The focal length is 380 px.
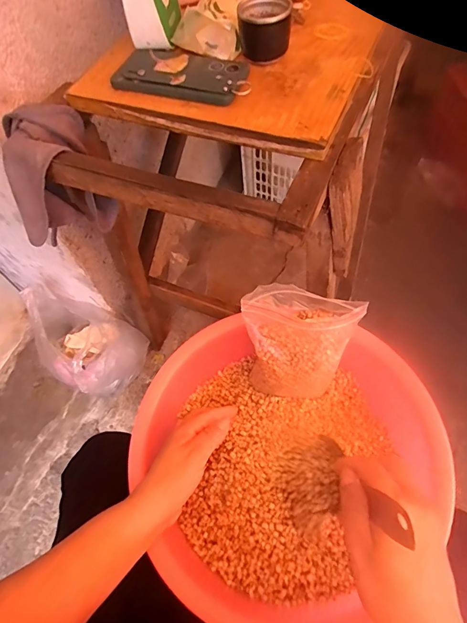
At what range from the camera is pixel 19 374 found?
0.999 m

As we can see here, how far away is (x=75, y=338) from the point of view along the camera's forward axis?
0.977 meters

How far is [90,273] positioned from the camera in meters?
0.820

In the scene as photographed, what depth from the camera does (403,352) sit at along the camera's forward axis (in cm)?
100.7

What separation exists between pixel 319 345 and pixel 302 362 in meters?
0.026

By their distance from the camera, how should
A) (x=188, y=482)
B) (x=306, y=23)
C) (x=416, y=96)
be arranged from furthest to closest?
(x=416, y=96) > (x=306, y=23) > (x=188, y=482)

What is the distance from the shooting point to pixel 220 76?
0.458 m

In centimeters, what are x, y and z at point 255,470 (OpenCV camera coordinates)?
(2.2, 16.4, 39.0)

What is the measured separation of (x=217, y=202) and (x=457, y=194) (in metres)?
1.139

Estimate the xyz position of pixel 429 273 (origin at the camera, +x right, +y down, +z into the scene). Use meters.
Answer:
(0.573, -0.113, 1.109)

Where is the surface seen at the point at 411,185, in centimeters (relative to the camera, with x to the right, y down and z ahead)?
(60.6, -42.8, 128.9)

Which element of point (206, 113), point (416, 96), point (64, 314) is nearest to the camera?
point (206, 113)

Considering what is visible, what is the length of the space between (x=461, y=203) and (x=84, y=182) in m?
1.191

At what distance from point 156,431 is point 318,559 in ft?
0.681

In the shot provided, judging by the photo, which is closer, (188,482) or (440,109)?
(188,482)

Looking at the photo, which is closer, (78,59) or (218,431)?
(218,431)

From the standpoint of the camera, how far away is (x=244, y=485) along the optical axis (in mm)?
386

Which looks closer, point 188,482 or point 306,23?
point 188,482

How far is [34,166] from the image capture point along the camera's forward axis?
0.447 meters

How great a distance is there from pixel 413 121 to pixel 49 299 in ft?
4.611

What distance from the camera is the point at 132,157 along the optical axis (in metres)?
0.836

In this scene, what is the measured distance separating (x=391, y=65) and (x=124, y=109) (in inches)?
19.28

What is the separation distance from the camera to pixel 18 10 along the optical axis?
50.9cm
